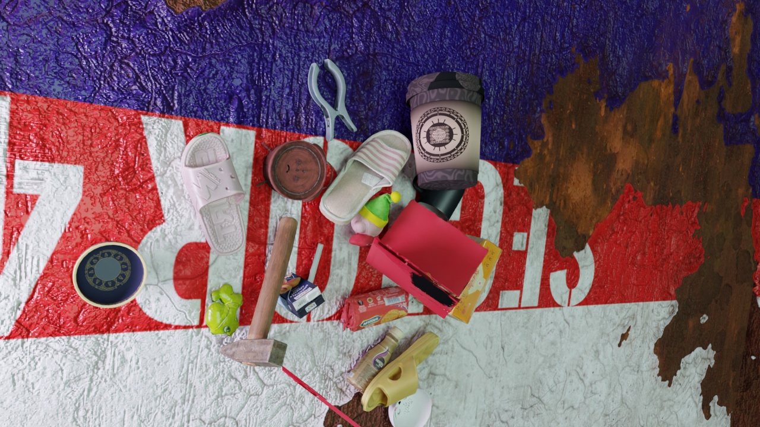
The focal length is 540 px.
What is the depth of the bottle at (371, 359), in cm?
125.9
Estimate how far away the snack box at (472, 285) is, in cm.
129.9
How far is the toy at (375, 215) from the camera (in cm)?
118.5
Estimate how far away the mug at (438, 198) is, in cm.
128.7
